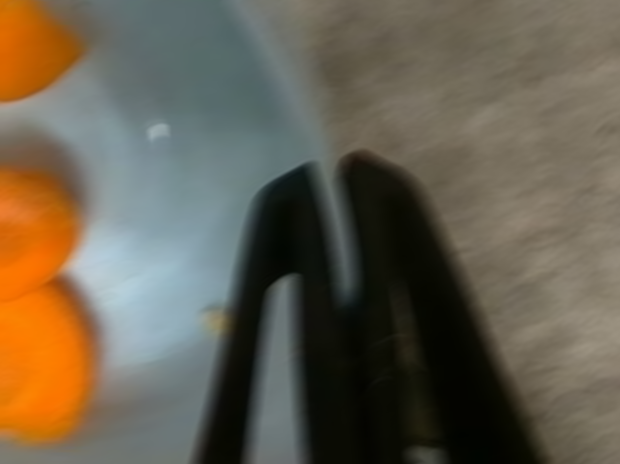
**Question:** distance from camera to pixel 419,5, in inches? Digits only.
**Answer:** 29.2

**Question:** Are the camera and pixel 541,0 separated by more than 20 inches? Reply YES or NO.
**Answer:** YES

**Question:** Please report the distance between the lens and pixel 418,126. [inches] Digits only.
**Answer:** 30.4

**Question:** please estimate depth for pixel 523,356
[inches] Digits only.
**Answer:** 33.2

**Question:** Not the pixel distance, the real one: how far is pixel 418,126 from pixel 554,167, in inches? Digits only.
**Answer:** 4.7

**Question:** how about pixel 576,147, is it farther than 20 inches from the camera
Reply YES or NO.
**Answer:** YES

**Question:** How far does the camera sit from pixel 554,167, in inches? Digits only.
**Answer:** 31.0

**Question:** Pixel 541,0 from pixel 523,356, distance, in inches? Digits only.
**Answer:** 12.1

